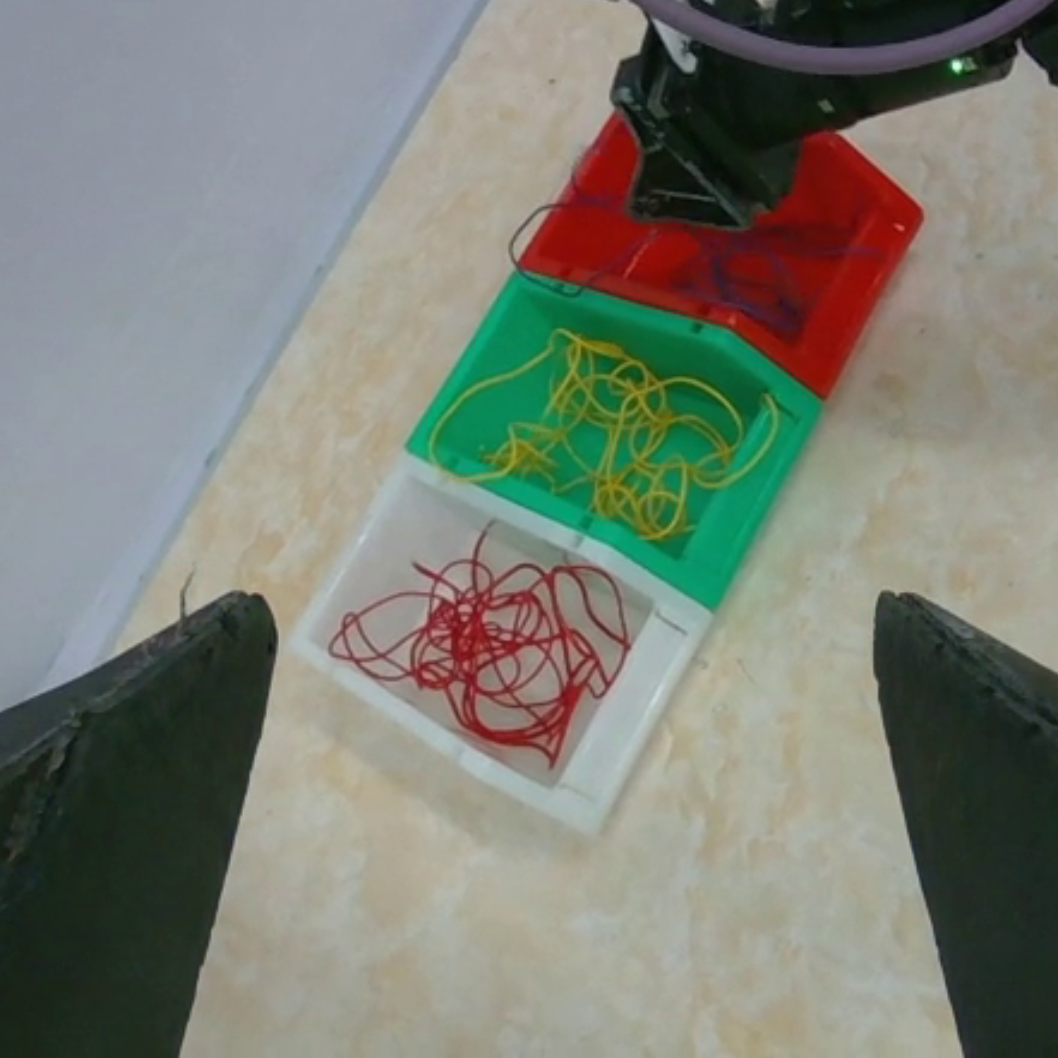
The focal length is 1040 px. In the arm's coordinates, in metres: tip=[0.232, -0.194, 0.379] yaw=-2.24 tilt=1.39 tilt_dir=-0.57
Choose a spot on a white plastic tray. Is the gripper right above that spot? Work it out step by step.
White plastic tray: pixel (435, 512)
Where the gripper would land: (953, 899)
Offset right in the picture ≈ -0.227 m
Offset up in the picture ≈ 0.200 m
Picture right, in the arm's axes = (cos(yaw), sin(yaw)) = (cos(-2.24), sin(-2.24)) = (-0.620, -0.784)
Picture up, in the arm's axes = (-sin(yaw), cos(yaw)) = (0.784, -0.620)
Move = offset right × picture right + offset up × picture up = -0.227 × (-0.620, -0.784) + 0.200 × (0.784, -0.620) = (0.298, 0.054) m
Target = tip + move = (0.232, -0.194) + (0.298, 0.054) = (0.530, -0.140) m
Distance to move = √(0.298² + 0.054²) = 0.303 m
Lined up (within 0.02 m)? 0.303 ≥ 0.02, so no
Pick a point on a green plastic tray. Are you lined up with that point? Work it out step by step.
Green plastic tray: pixel (689, 349)
Where the gripper would land: (953, 899)
Offset right in the picture ≈ -0.074 m
Offset up in the picture ≈ 0.254 m
Picture right, in the arm's axes = (cos(yaw), sin(yaw)) = (cos(-2.24), sin(-2.24)) = (-0.620, -0.784)
Picture up, in the arm's axes = (-sin(yaw), cos(yaw)) = (0.784, -0.620)
Move = offset right × picture right + offset up × picture up = -0.074 × (-0.620, -0.784) + 0.254 × (0.784, -0.620) = (0.245, -0.099) m
Target = tip + move = (0.232, -0.194) + (0.245, -0.099) = (0.477, -0.293) m
Distance to move = √(0.245² + (-0.099)²) = 0.264 m
Lined up (within 0.02 m)? 0.264 ≥ 0.02, so no
